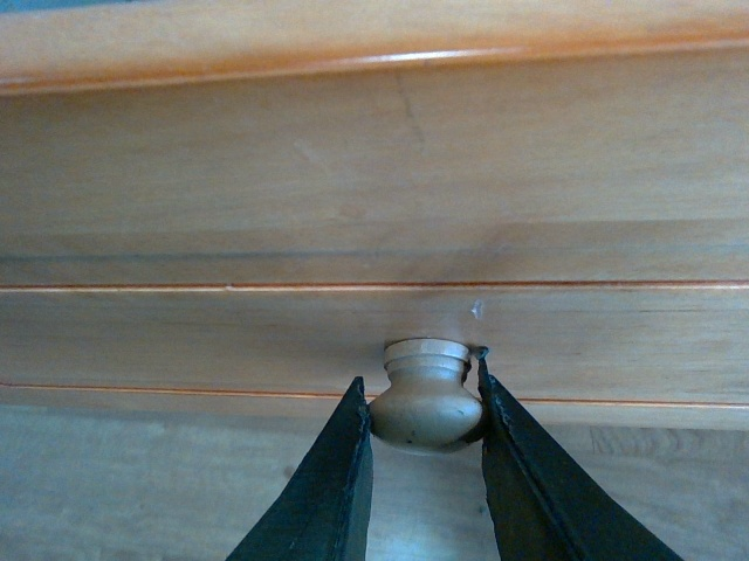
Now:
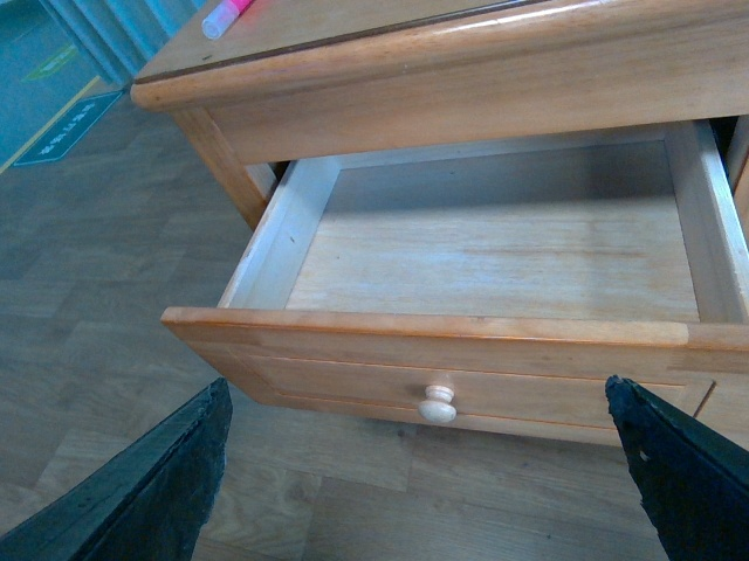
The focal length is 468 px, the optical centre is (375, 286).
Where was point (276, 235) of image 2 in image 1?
out of view
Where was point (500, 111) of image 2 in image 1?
out of view
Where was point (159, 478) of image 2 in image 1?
on the gripper
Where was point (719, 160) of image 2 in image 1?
out of view
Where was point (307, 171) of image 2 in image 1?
out of view
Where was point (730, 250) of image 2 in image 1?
out of view
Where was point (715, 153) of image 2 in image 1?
out of view
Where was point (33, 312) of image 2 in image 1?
out of view
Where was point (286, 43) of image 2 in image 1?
out of view
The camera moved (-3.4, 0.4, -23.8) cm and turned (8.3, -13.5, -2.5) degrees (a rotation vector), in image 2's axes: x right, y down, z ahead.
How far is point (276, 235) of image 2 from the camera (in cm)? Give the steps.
In image 1: out of view, so can't triangulate
Depth by eye ~ 42.1 cm
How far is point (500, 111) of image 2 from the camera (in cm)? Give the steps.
In image 1: out of view, so can't triangulate
Depth by eye ~ 30.8 cm
